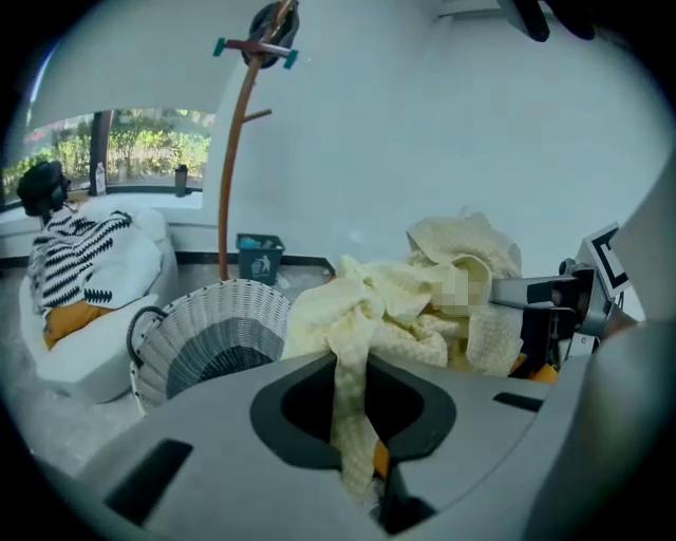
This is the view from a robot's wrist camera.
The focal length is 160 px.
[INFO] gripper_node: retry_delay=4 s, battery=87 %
Relative to the spot at column 343, row 135, how far back does the spot at column 334, row 203 sit?
About 263 millimetres
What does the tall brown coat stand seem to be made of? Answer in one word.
Wood
From where this photo was taken, how far away is the basket at column 211, row 334?
About 377 millimetres
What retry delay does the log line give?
The retry delay is 4 s.
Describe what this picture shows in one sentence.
A gripper holds a pale yellow textured cloth next to a woven basket, with a white chair draped in a black-and-white knit, a coat stand and a window behind.
Find the depth of the garment at column 353, row 360.
About 87 millimetres
